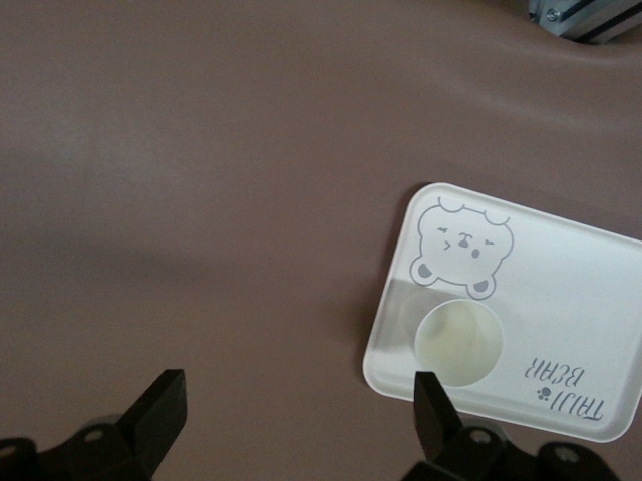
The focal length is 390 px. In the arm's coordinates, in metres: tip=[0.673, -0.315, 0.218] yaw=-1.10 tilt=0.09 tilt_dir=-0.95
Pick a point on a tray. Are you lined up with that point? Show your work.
Tray: pixel (558, 280)
Where the gripper would land: (293, 291)
Offset right in the picture: about 0.277 m
Offset up in the picture: about 0.002 m
Picture right, in the arm's axes = (cos(yaw), sin(yaw)) = (cos(-1.10), sin(-1.10)) = (0.454, -0.891)
Picture up, in the arm's axes = (-sin(yaw), cos(yaw)) = (0.891, 0.454)
Move = offset right * picture right + offset up * picture up = 0.277 * (0.454, -0.891) + 0.002 * (0.891, 0.454) = (0.128, -0.246) m
New position = tip + move = (0.673, -0.315) + (0.128, -0.246) = (0.801, -0.561) m
Length of the move = sqrt(0.128^2 + (-0.246)^2) = 0.277 m
Lined up (within 0.02 m)? 0.277 >= 0.02, so no
